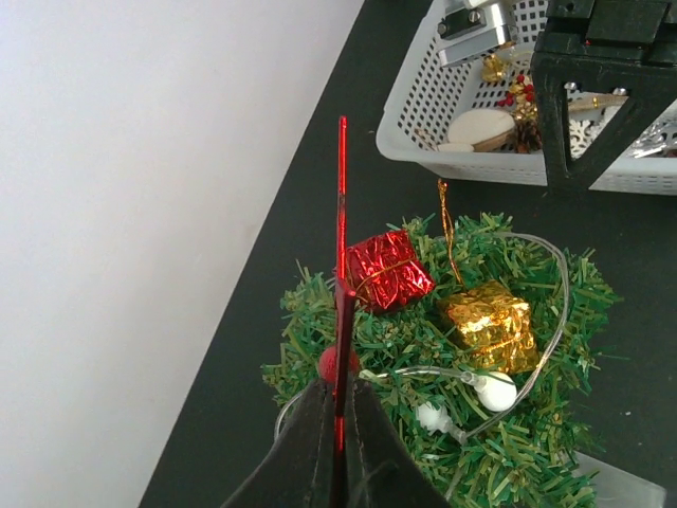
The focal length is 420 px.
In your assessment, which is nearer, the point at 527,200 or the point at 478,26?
the point at 478,26

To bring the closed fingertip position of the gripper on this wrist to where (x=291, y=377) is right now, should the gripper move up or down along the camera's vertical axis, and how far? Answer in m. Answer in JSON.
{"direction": "down", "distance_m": 0.024}

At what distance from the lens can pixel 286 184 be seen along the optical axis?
0.685 meters

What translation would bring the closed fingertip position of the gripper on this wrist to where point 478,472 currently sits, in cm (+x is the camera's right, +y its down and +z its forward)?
(5.7, 5.6, 7.5)

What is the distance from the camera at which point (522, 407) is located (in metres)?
0.185

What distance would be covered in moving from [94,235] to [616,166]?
1.747 ft

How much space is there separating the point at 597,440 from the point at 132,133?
57.8 centimetres

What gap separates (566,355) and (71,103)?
0.517 metres

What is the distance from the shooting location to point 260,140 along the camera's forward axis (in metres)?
0.653

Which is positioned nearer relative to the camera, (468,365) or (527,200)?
(468,365)

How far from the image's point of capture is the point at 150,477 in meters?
0.591

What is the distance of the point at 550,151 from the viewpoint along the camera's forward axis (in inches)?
8.86

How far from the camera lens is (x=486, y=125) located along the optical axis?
1.634 ft

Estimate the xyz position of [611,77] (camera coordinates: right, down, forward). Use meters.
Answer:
(0.126, -0.084, 0.192)

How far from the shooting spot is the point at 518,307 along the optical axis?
0.583 feet

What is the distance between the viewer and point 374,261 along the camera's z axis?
0.193 m

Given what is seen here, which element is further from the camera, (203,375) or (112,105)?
(203,375)

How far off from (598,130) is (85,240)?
1.893ft

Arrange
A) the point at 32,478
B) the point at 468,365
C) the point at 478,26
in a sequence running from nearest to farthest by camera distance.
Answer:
the point at 468,365 < the point at 478,26 < the point at 32,478

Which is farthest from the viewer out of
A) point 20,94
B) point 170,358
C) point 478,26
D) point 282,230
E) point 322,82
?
point 322,82

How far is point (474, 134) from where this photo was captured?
0.495 m

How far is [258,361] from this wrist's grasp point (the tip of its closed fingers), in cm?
49.9

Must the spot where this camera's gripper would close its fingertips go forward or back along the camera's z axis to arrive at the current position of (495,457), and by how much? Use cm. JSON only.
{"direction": "forward", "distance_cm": 7.2}

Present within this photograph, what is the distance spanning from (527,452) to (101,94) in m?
0.529

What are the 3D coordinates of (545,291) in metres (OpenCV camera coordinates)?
(0.101, 0.017, 0.204)

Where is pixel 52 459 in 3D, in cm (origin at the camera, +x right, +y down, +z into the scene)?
(-34.1, 24.0, 48.8)

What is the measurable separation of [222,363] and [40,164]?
336mm
